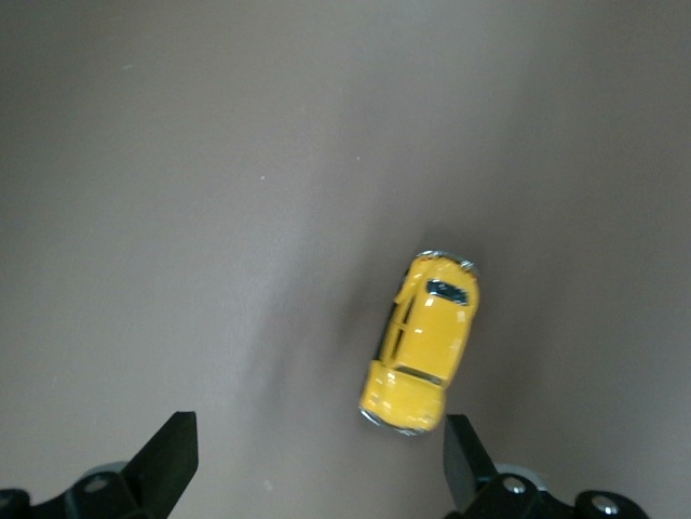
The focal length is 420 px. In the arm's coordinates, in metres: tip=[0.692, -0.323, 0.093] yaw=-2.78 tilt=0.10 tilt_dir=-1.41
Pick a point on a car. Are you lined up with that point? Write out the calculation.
Car: pixel (424, 341)
Going straight down, the gripper lands at: (329, 364)
Offset right in the picture ≈ 0.054 m
Offset up in the picture ≈ 0.019 m
Picture right, in the arm's axes = (cos(yaw), sin(yaw)) = (cos(-2.78), sin(-2.78)) = (-0.935, -0.354)
Picture up, in the arm's axes = (-sin(yaw), cos(yaw)) = (0.354, -0.935)
Move = offset right * picture right + offset up * picture up = 0.054 * (-0.935, -0.354) + 0.019 * (0.354, -0.935) = (-0.044, -0.037) m
Target = tip + move = (0.692, -0.323) + (-0.044, -0.037) = (0.648, -0.360) m
Length of the move = sqrt((-0.044)^2 + (-0.037)^2) = 0.057 m
Lined up (within 0.02 m)? 0.057 >= 0.02, so no
